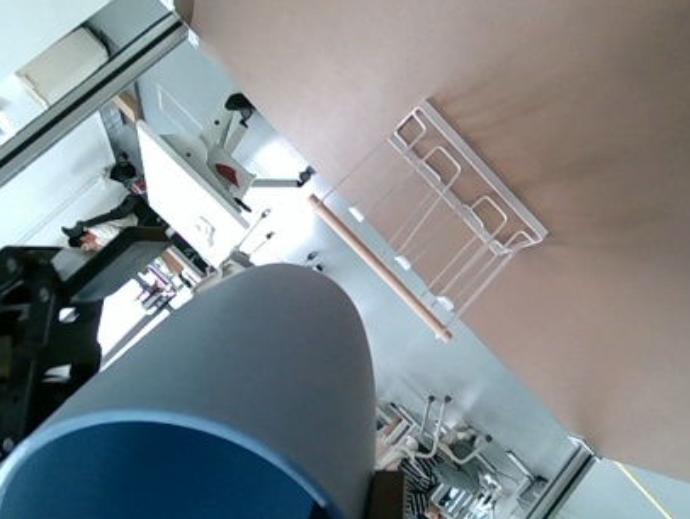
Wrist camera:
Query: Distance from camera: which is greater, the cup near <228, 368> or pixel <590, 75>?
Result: Pixel <590, 75>
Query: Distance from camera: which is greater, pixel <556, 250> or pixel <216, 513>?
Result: Pixel <556, 250>
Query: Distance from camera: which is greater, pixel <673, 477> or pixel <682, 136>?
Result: Pixel <673, 477>
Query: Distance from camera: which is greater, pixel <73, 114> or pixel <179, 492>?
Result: Pixel <73, 114>
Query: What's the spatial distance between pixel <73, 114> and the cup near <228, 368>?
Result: Around 121.8 centimeters
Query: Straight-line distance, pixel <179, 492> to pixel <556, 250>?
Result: Around 71.5 centimeters
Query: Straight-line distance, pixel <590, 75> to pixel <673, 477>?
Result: Around 82.5 centimeters
